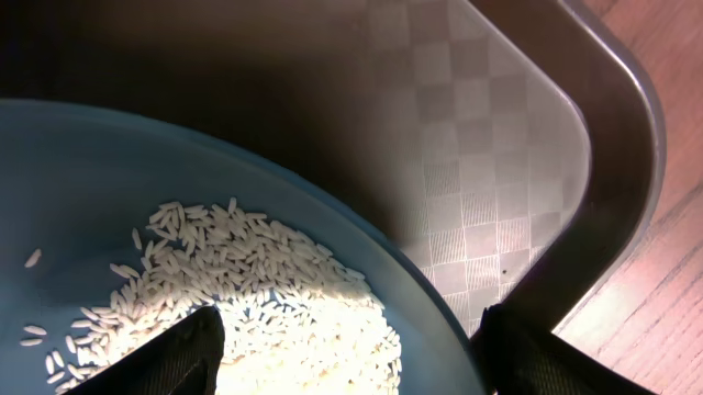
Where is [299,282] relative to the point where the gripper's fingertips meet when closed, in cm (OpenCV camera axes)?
(-1.8, -0.5, 2.7)

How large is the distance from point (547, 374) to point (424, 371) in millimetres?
66

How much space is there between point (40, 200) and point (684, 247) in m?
0.225

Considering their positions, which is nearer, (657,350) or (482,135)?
(482,135)

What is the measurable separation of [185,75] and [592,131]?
134 mm

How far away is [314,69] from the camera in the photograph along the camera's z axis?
0.110 metres

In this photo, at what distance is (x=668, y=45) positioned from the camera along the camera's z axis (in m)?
0.119

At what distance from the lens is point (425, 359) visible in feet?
0.403

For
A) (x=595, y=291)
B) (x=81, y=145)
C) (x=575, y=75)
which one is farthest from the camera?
(x=595, y=291)

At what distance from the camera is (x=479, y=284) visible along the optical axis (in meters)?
0.132

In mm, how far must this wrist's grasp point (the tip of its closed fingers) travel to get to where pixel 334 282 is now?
29

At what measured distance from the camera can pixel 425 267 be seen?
12.8 cm

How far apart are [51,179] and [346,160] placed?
86 mm

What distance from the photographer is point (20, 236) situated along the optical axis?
0.356ft

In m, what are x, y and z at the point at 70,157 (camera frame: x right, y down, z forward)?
(-0.078, -0.011, 0.097)

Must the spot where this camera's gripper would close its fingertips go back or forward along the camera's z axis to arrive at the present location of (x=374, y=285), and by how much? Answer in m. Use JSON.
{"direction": "forward", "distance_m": 0.028}

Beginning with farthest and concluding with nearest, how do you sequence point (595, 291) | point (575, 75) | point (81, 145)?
point (595, 291), point (575, 75), point (81, 145)

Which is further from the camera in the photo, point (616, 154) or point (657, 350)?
point (657, 350)

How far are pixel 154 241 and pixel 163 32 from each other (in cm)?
6.5

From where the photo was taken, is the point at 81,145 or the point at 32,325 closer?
the point at 81,145

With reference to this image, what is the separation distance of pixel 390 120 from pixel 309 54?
3.2 cm

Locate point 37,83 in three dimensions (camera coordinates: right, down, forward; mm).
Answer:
(-92, -33, 103)

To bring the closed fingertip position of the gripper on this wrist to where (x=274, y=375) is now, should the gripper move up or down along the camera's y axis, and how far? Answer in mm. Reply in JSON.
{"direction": "down", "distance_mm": 31}

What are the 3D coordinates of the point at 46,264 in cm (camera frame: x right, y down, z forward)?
(-10.0, 2.2, 11.4)

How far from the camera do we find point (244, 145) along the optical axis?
11.3cm

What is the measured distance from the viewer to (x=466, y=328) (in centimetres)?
13.6

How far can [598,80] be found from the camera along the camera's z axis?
0.115m
